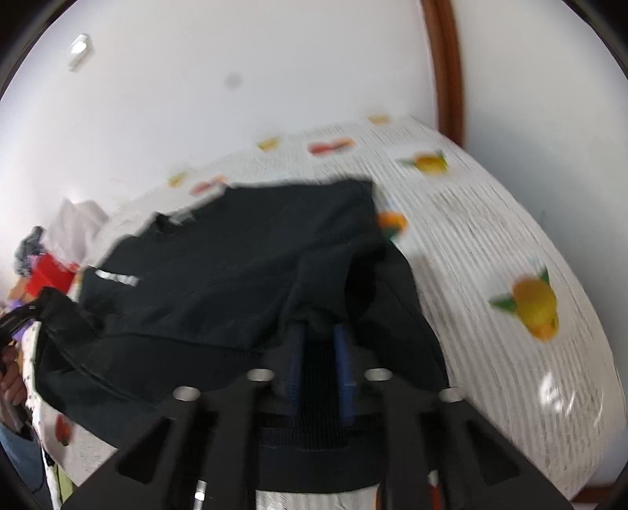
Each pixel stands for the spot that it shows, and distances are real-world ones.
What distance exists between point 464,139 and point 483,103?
0.420 ft

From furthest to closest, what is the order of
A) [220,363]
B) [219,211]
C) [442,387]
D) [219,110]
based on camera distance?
[219,110] > [219,211] > [220,363] > [442,387]

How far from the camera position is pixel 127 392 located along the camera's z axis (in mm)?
129

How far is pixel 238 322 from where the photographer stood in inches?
6.80

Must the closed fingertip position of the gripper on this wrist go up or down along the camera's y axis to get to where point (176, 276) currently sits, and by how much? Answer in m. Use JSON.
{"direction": "up", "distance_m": 0.024}

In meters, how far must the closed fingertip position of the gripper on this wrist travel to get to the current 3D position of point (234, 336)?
0.074

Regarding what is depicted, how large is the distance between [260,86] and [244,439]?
0.555 m

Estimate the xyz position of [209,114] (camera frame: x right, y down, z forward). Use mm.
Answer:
(-242, -337, 421)

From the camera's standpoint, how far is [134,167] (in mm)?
465

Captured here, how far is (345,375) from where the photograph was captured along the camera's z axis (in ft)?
0.267

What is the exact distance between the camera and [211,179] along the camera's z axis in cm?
43.3

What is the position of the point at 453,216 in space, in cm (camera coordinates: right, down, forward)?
(14.4, -5.2, 22.6)

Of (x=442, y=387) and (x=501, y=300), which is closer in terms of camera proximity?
(x=442, y=387)

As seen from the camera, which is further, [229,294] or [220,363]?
[229,294]

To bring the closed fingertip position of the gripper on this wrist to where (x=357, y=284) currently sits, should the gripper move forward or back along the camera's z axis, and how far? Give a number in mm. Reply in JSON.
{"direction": "forward", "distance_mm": 60}

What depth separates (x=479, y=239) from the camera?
0.200 meters

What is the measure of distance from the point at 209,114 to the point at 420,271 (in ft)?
1.722

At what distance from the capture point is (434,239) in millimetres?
213

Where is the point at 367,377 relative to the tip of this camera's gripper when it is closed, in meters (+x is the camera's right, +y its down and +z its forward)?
(0.016, 0.002, -0.052)

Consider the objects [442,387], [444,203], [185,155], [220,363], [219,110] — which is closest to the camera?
[442,387]

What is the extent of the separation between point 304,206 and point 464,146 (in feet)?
1.554

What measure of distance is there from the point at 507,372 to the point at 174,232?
418 mm

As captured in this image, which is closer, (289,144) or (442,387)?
(442,387)

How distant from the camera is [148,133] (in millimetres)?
412

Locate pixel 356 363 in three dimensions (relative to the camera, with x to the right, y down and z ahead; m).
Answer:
(0.015, 0.038, 0.087)

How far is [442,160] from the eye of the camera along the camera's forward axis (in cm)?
29.9

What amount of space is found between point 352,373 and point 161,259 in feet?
0.989
